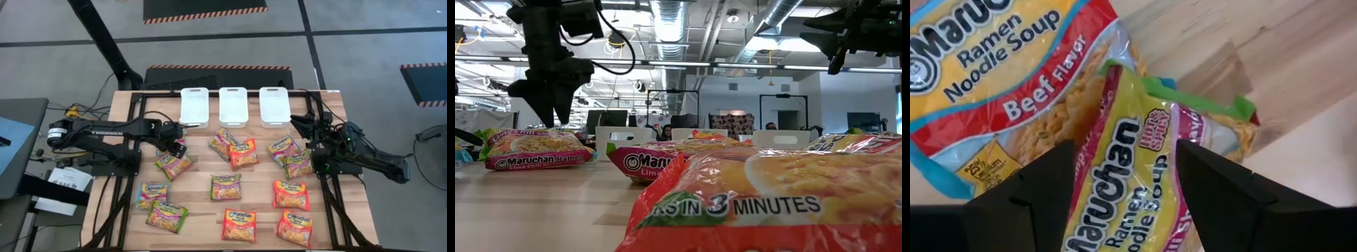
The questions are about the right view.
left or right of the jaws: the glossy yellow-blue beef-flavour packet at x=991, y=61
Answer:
Should be left.
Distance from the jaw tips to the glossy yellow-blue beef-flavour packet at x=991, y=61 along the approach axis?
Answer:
Around 2.9 cm forward.
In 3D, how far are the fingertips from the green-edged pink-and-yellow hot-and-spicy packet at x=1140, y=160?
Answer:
approx 2.2 cm
